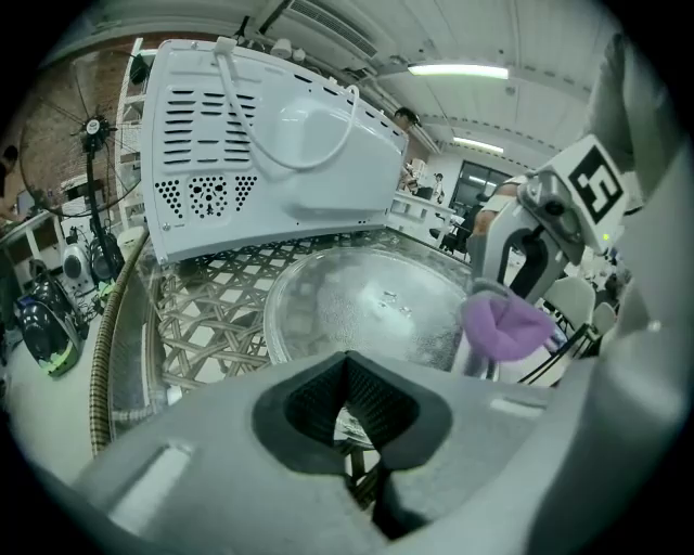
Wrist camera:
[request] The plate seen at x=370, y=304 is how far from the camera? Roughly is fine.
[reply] 20cm.
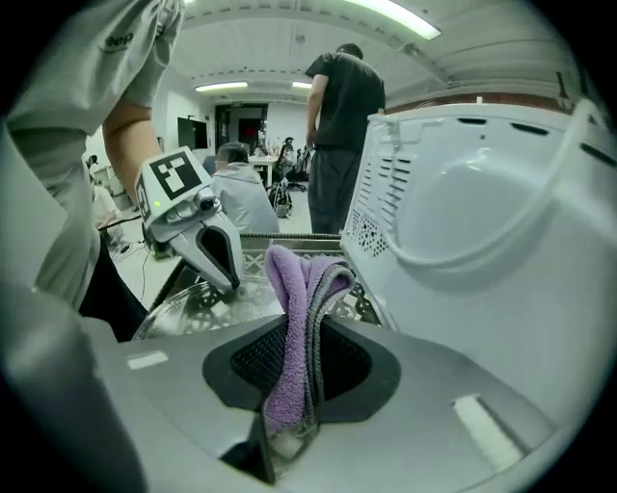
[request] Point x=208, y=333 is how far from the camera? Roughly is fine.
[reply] 6cm.
